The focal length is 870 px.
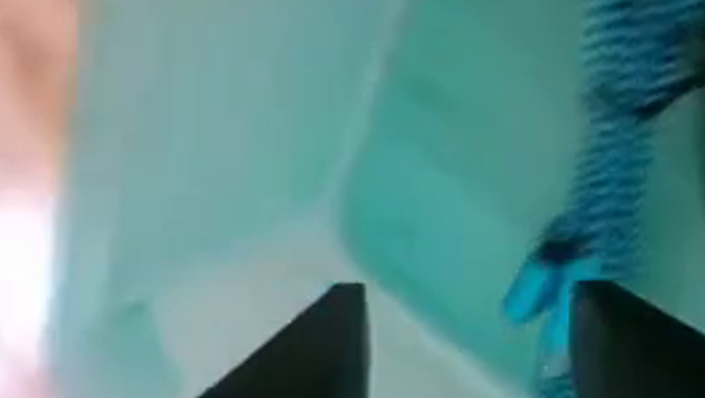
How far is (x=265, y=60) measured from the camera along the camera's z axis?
7.33 inches

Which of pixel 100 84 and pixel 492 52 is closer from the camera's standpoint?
pixel 492 52

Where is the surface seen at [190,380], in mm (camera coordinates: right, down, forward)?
(-45, 51, 248)

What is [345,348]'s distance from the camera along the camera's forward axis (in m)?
0.09

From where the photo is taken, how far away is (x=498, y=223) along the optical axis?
0.16 m

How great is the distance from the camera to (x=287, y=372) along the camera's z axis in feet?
0.26

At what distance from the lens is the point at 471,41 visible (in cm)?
15.4

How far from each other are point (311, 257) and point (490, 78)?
66mm

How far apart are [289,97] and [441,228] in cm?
4.4

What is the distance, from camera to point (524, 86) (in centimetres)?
15.0

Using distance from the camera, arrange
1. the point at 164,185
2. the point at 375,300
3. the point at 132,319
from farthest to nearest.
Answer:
the point at 132,319, the point at 164,185, the point at 375,300

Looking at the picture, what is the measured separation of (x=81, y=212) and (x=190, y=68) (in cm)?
7.3

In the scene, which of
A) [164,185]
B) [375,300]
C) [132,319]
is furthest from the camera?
[132,319]

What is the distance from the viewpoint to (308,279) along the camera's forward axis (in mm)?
202

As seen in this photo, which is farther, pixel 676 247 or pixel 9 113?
pixel 9 113

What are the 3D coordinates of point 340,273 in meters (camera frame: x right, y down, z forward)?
(-0.003, 0.017, 0.195)

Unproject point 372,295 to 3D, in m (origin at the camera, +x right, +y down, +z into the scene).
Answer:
(0.005, 0.021, 0.192)

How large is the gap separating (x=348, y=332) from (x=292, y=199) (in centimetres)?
10.7

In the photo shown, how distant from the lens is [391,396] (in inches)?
7.88

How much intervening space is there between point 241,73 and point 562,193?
0.255ft

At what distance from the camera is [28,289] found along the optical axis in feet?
0.94

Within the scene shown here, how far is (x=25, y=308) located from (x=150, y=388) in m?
0.06

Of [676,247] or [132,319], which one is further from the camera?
[132,319]
